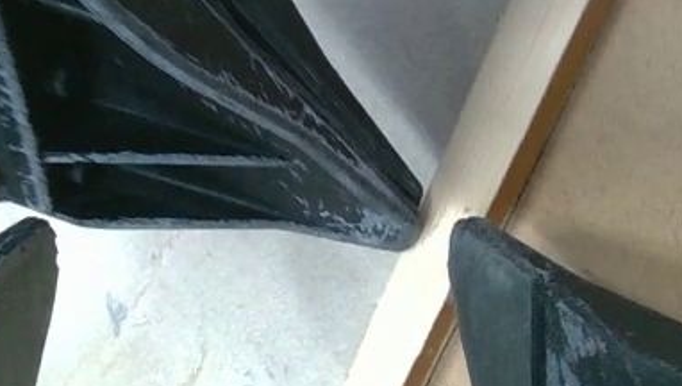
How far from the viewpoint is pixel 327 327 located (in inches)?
8.91

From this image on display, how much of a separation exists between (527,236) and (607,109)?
0.03 m

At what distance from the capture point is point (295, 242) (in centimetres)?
23.1

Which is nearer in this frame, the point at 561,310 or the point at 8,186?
the point at 561,310

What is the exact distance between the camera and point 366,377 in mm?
193

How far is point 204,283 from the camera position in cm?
26.8

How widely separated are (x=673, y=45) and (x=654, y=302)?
4.7cm

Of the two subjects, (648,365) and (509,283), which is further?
(509,283)

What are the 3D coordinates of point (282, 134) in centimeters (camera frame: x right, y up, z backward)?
(-1.1, 1.1, -14.1)

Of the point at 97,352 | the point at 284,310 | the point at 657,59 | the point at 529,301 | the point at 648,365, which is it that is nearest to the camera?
the point at 648,365

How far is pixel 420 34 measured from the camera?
189 mm

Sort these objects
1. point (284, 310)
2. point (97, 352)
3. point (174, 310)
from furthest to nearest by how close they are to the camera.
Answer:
point (97, 352) → point (174, 310) → point (284, 310)

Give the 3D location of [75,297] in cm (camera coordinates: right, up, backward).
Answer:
(-12.0, -4.7, -34.1)

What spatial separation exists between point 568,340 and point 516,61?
2.82 inches

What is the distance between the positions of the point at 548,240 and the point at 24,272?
10.2 cm

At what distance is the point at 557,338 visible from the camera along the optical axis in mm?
100

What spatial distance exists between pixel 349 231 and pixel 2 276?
0.08 m

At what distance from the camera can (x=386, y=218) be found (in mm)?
164

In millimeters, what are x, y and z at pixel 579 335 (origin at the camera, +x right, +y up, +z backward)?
(27, -16, -94)

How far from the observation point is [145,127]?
0.486ft

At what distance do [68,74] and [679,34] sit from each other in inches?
4.31

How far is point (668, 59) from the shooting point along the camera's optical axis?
143 mm
